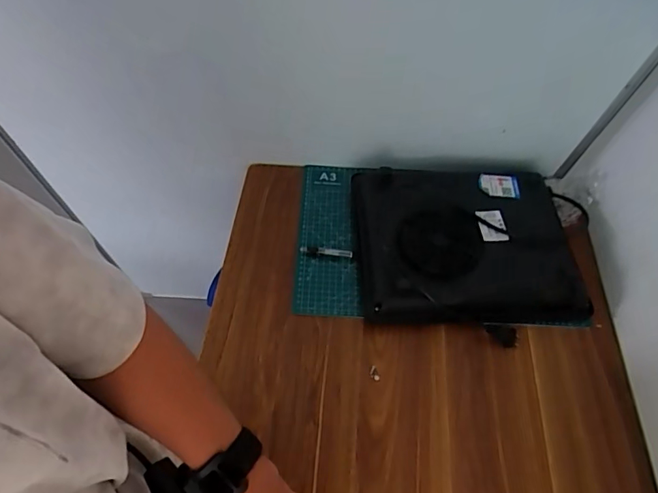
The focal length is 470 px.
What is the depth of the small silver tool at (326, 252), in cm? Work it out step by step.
Edge pixels: (299, 250), (353, 254)
True size parallel to the image plane ≈ 8.6 cm
Apparent size = sqrt((353 - 299)^2 + (254 - 250)^2) = 54 px
Depth = focal length * true size / apparent size = 470 * 8.6 / 54 = 74.9 cm
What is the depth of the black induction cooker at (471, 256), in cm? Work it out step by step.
Edge pixels: (355, 248), (571, 250)
True size parallel to the image plane ≈ 34.0 cm
Apparent size = sqrt((571 - 355)^2 + (250 - 248)^2) = 216 px
Depth = focal length * true size / apparent size = 470 * 34.0 / 216 = 74.0 cm
